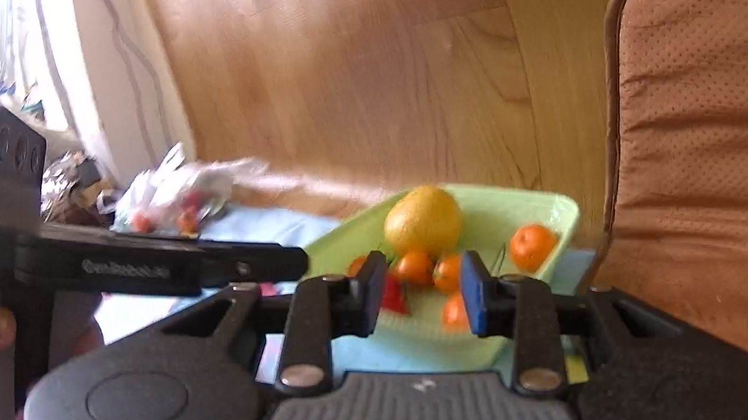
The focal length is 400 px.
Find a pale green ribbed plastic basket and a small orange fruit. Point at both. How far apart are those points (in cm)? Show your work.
Pale green ribbed plastic basket: pixel (495, 212), depth ≈ 33.0 cm
Small orange fruit: pixel (534, 242), depth ≈ 28.2 cm
Gap across the image ≈ 2.7 cm
Depth gap = 33.0 - 28.2 = 4.8 cm
Straight-line distance = sqrt(gap across the image^2 + depth gap^2) = sqrt(2.7^2 + 4.8^2) = 5.5 cm
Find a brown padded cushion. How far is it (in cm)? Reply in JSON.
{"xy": [735, 207], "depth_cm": 24.0}
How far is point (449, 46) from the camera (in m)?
0.341
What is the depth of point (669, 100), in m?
0.249
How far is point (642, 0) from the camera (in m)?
0.235
